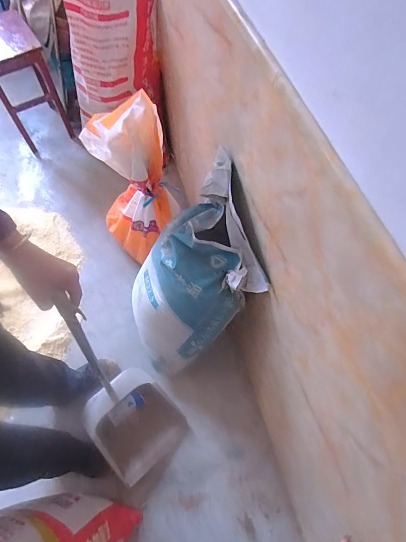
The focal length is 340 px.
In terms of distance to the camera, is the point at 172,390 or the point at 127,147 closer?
the point at 127,147

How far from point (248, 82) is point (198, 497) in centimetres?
119.7

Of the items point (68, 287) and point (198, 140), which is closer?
point (68, 287)

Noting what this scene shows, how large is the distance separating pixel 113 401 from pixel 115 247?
646 mm

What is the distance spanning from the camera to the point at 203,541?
1.033 metres

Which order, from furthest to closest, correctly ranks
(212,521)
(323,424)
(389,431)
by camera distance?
(212,521) > (323,424) > (389,431)

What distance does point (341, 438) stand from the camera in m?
0.583

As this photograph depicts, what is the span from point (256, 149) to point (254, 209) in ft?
0.417

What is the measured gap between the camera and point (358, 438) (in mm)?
532

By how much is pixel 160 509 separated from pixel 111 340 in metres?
0.605

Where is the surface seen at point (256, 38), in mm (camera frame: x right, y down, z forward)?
(84, -368, 558)

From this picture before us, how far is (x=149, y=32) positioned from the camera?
1249mm

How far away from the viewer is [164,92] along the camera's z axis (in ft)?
4.572

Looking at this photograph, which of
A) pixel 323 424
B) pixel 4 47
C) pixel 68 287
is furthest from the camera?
pixel 4 47

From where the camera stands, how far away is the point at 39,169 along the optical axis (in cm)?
163.5

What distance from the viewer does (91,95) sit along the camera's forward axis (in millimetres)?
1324

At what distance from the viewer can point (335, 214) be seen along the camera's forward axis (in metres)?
0.461

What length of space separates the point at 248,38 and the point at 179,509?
1293 mm

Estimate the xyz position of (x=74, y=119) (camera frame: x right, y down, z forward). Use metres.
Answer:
(-0.667, -0.781, 1.757)

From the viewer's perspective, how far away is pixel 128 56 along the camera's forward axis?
1.250 meters

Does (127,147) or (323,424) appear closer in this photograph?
(323,424)

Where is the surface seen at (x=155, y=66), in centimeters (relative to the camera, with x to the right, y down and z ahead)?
(-18.9, -79.2, 134.7)

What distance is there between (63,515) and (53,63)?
180.4cm
